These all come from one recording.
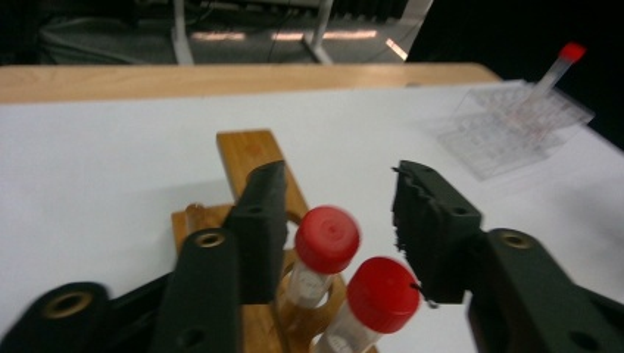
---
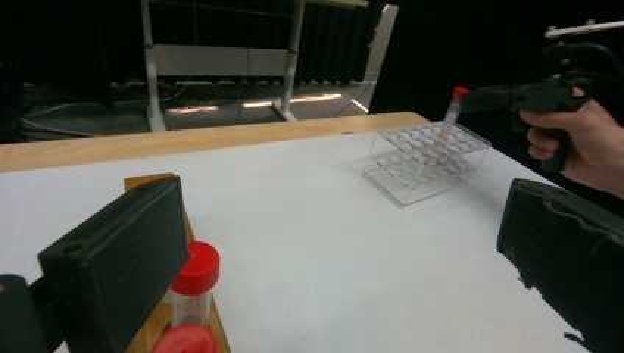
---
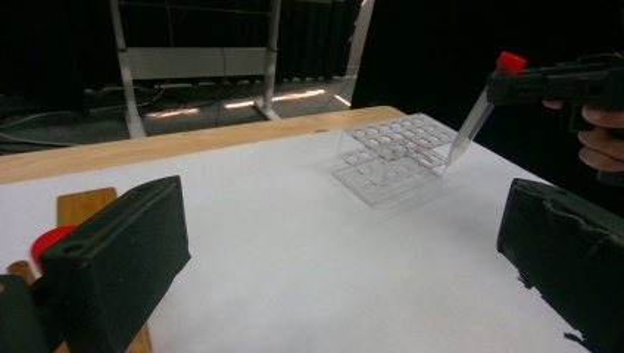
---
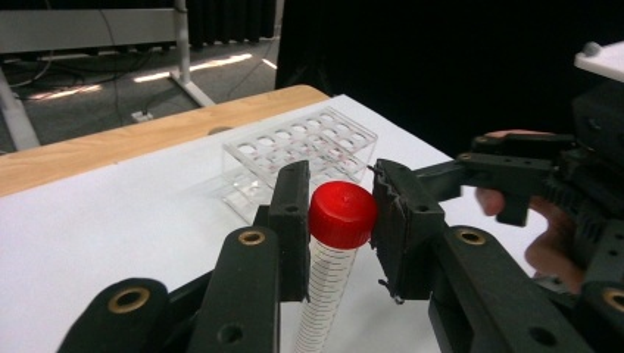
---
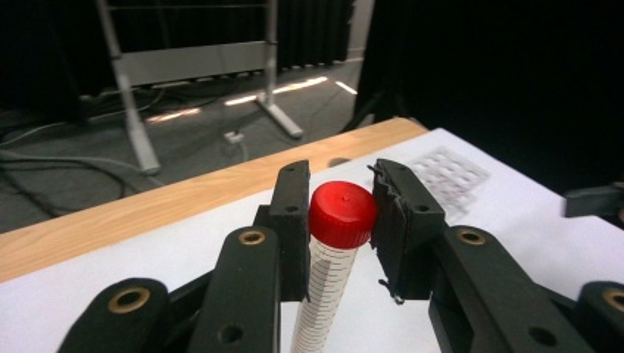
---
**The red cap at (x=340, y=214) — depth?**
roughly 0.090 metres

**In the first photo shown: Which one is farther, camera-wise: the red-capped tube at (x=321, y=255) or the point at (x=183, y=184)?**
the point at (x=183, y=184)

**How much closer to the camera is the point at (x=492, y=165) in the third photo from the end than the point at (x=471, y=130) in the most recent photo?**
0.672 metres

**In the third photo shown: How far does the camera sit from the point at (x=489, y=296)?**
roughly 0.312 metres

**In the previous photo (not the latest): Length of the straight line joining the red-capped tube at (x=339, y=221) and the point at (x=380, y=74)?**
roughly 1.233 metres

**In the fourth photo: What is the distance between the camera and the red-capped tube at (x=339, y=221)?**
roughly 0.090 metres

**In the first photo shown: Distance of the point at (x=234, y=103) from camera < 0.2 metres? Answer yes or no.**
no

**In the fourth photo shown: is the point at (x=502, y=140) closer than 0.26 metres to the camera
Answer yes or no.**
yes

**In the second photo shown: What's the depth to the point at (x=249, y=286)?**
roughly 0.276 metres

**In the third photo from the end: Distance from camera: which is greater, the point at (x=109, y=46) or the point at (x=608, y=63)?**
the point at (x=109, y=46)

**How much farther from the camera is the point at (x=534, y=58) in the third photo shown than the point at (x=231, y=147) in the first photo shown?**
0.766 metres

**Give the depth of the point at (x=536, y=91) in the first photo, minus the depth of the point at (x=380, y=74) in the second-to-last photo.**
-0.818 metres

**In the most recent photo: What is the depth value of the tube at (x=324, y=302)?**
roughly 0.123 metres

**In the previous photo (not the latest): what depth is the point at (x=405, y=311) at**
roughly 0.284 metres

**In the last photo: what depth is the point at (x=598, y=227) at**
roughly 0.463 metres

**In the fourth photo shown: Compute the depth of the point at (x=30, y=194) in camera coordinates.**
roughly 0.304 metres

